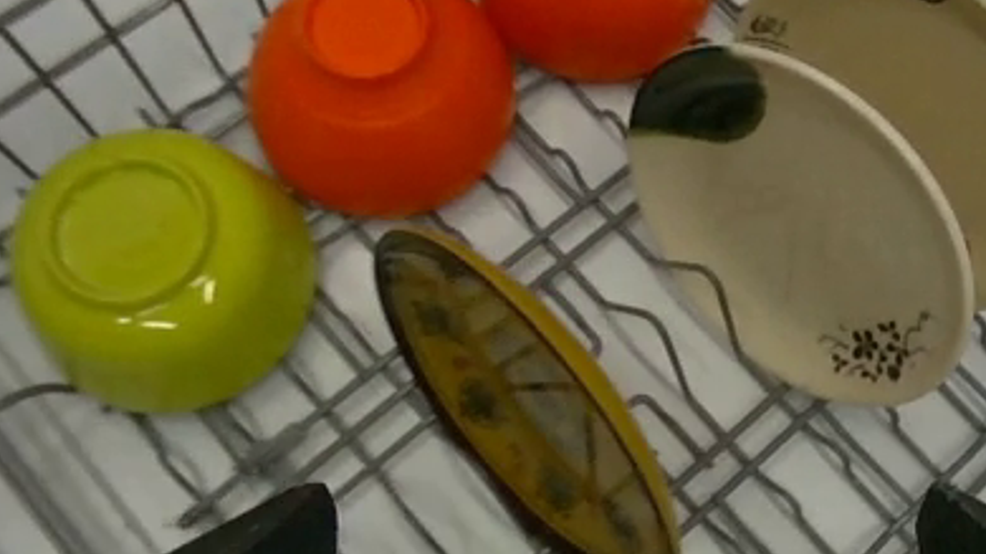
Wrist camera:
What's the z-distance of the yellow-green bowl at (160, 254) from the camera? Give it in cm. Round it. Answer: 35 cm
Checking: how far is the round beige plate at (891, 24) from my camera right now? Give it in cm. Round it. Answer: 35 cm
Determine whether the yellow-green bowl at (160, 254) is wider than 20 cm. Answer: no
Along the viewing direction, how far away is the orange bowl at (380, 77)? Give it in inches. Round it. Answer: 15 in
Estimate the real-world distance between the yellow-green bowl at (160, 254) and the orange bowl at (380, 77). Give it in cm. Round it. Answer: 10 cm
